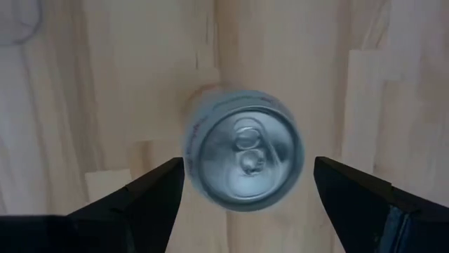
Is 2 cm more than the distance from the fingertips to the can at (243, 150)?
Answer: Yep.
